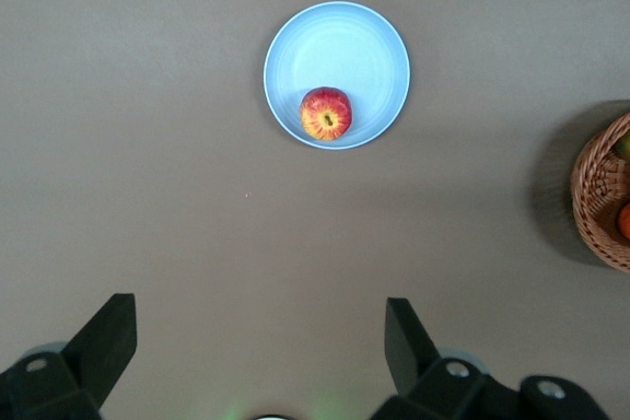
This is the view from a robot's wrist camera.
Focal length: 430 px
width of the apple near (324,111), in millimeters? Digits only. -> 67
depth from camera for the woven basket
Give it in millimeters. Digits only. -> 596
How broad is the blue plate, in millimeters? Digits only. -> 199
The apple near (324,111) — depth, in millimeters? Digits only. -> 548
